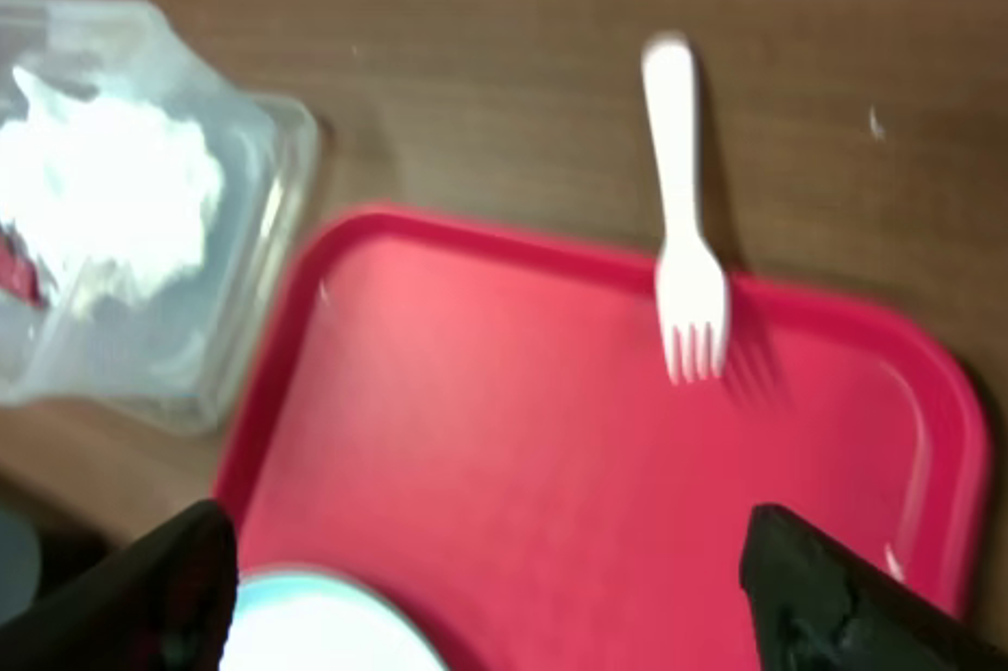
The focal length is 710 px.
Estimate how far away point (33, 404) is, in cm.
42.4
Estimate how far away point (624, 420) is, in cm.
29.2
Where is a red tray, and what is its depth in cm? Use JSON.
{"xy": [479, 463], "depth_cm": 31.0}
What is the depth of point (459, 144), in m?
0.358
